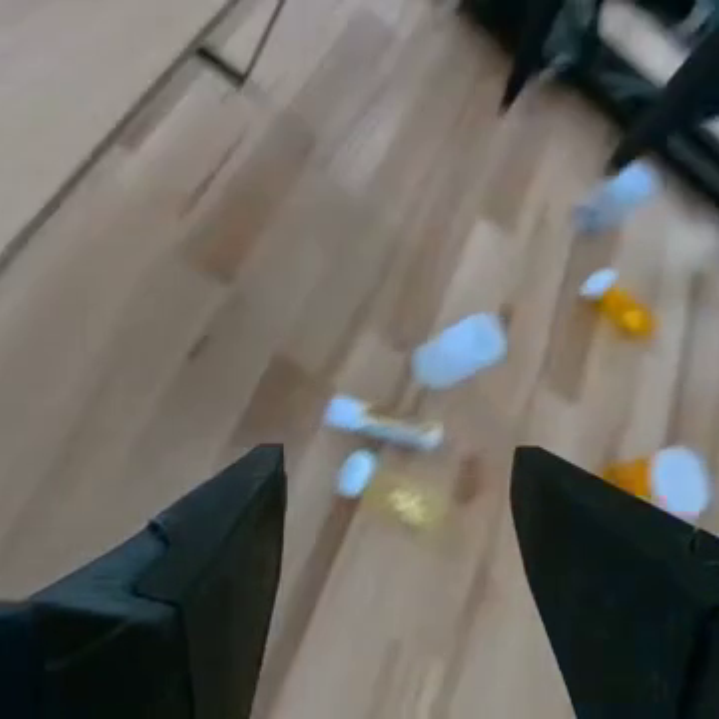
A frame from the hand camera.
To bring the white cap at <678, 468> to the middle of the view, should the viewport pan left or right?
Answer:
right
To widen the gap between the white bottle at <470, 346> and the white cap at <678, 468> by nudging only the white cap at <678, 468>, which side of the white cap at <678, 468> do you touch, right or left, in the camera's view?
Answer:
left
If the gripper needs to retreat from the white bottle at <470, 346>, does it go left or right from the camera's viewpoint?
Answer:
left
